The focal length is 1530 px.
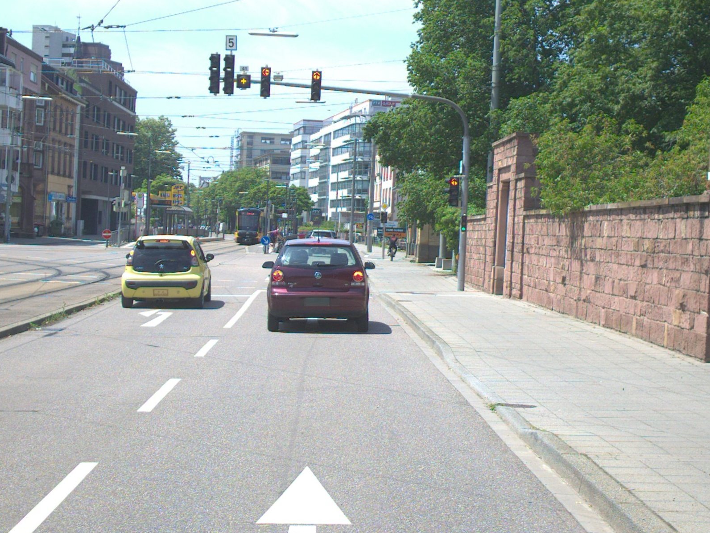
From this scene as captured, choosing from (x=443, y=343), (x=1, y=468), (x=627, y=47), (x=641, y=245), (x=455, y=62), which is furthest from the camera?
(x=455, y=62)

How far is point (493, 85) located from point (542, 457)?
1678 inches

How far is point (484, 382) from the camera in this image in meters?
15.6

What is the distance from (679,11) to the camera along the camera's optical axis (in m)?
38.5

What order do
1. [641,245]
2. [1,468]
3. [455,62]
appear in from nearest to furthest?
[1,468] → [641,245] → [455,62]

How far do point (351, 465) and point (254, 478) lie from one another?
2.78ft

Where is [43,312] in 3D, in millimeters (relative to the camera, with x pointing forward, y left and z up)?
(25430, 5202, -763)

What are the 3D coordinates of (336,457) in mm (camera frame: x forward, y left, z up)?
(10411, 127, -1293)

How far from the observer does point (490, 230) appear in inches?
1767

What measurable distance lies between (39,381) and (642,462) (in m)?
7.55

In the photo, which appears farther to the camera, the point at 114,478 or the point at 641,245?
the point at 641,245

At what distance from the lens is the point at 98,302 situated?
2947 cm

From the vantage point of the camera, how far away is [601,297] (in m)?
25.8

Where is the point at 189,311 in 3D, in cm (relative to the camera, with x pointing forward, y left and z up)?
(2796, 303, -82)

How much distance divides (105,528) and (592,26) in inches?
1757

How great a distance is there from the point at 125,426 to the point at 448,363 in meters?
6.91

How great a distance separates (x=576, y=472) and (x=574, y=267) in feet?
64.4

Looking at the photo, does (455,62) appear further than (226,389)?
Yes

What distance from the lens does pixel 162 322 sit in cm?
2523

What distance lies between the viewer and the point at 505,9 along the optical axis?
55039mm

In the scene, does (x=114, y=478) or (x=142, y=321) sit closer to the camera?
(x=114, y=478)

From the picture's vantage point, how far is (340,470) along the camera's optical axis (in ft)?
32.2

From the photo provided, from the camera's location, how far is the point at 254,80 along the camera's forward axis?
1641 inches
